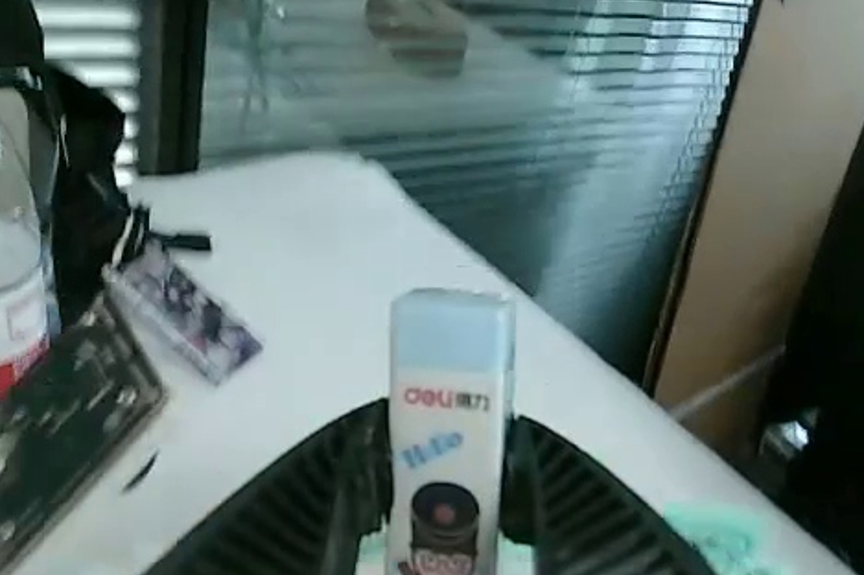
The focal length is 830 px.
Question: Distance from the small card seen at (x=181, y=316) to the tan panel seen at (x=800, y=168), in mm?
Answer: 975 mm

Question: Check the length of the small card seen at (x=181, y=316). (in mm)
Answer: 94 mm

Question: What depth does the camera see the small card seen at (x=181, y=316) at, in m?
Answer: 0.521 m

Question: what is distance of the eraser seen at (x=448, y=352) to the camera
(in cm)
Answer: 12.5 cm

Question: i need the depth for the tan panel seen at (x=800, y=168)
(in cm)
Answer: 121.3 cm

